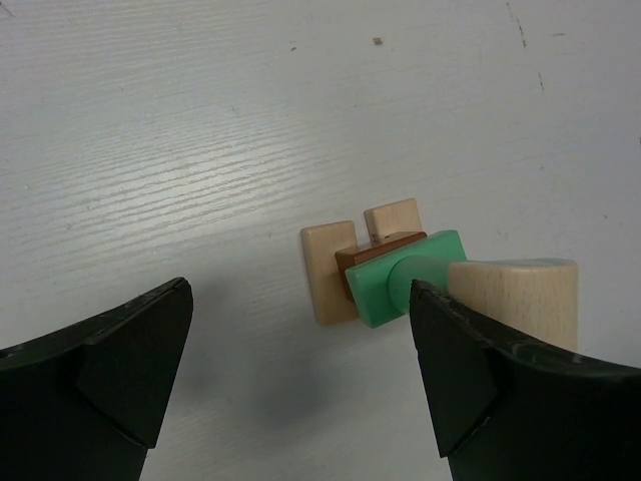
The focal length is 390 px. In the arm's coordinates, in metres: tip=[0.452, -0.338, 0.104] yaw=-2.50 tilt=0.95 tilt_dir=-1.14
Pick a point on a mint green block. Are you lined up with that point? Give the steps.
Mint green block: pixel (382, 281)
Going straight down, the gripper lands at: (264, 276)
Gap right in the image ≈ 0.047 m
Gap up in the image ≈ 0.000 m
Image right, in the arm's axes = (cos(yaw), sin(yaw)) = (cos(-2.50), sin(-2.50)) = (-0.801, -0.598)
Image up, in the arm's axes = (-sin(yaw), cos(yaw)) = (0.598, -0.801)
Move = gap right · image right + gap up · image up = 0.047 · (-0.801, -0.598) + 0.000 · (0.598, -0.801) = (-0.038, -0.028) m
Goal = tip + move = (0.452, -0.338) + (-0.038, -0.028) = (0.414, -0.366) m
Length of the move = √((-0.038)² + (-0.028)²) = 0.047 m
Lined up (within 0.02 m)? 0.047 ≥ 0.02, so no
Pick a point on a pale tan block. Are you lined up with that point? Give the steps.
Pale tan block: pixel (322, 239)
Going straight down, the gripper lands at: (264, 276)
Gap right in the image ≈ 0.031 m
Gap up in the image ≈ 0.022 m
Image right, in the arm's axes = (cos(yaw), sin(yaw)) = (cos(-2.50), sin(-2.50)) = (-0.801, -0.598)
Image up, in the arm's axes = (-sin(yaw), cos(yaw)) = (0.598, -0.801)
Move = gap right · image right + gap up · image up = 0.031 · (-0.801, -0.598) + 0.022 · (0.598, -0.801) = (-0.012, -0.036) m
Goal = tip + move = (0.452, -0.338) + (-0.012, -0.036) = (0.440, -0.374) m
Length of the move = √((-0.012)² + (-0.036)²) = 0.038 m
Lined up (within 0.02 m)? 0.038 ≥ 0.02, so no
